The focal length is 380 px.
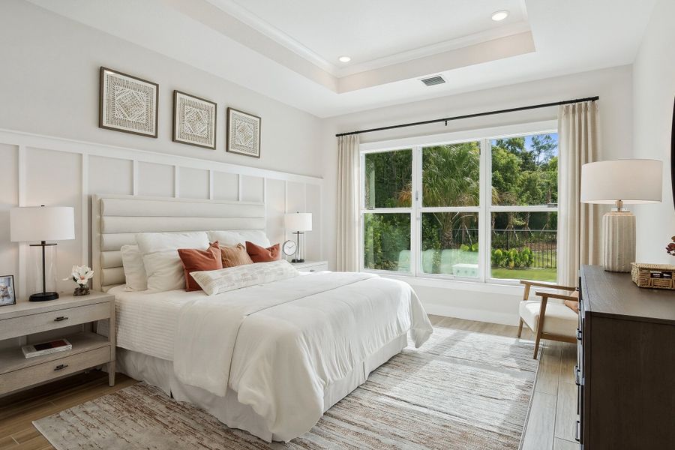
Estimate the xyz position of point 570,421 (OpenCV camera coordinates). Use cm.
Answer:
(141, 119, 231)

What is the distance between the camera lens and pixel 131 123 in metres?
3.36

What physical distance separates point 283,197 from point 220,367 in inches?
123

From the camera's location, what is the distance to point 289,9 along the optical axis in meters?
3.30

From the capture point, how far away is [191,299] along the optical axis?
2.60 meters

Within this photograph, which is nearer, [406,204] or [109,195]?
[109,195]

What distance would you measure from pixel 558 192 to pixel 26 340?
492cm

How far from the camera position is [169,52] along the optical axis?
356 centimetres

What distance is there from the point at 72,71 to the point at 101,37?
1.35ft

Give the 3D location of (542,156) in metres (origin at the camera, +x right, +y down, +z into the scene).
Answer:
(2.31, -0.77, 4.29)

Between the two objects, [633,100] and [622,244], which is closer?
[622,244]

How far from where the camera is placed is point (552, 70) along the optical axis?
13.0 feet

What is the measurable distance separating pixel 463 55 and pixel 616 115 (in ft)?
5.40

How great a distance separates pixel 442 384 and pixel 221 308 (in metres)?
1.70

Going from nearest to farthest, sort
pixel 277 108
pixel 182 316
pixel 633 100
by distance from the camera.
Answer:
pixel 182 316, pixel 633 100, pixel 277 108

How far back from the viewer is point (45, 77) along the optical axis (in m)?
2.84

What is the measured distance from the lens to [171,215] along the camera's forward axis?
361cm

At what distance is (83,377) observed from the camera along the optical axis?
2906 millimetres

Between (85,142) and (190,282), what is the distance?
141 cm

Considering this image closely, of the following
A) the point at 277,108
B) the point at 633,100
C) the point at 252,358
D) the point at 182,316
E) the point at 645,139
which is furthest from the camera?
the point at 277,108

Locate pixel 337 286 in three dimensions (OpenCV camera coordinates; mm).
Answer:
(3, 491, 3064)

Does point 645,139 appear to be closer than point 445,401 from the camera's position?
No

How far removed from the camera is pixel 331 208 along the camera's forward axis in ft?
18.8
